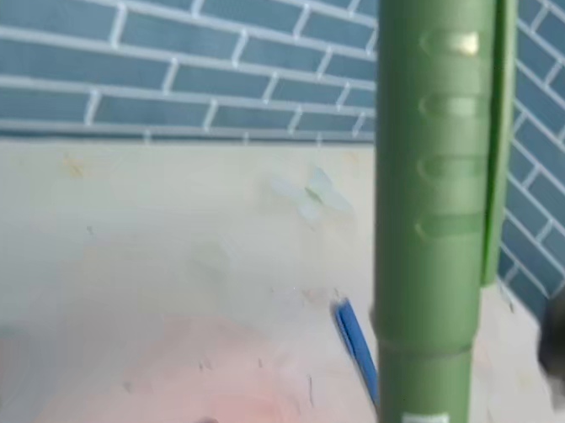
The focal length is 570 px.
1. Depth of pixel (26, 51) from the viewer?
Around 50.0 cm.
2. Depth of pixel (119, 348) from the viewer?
Around 42.9 cm.
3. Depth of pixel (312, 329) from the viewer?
Around 51.3 cm.
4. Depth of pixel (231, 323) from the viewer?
Around 48.2 cm.
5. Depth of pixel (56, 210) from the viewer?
Around 49.9 cm.
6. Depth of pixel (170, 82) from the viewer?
Around 59.2 cm.
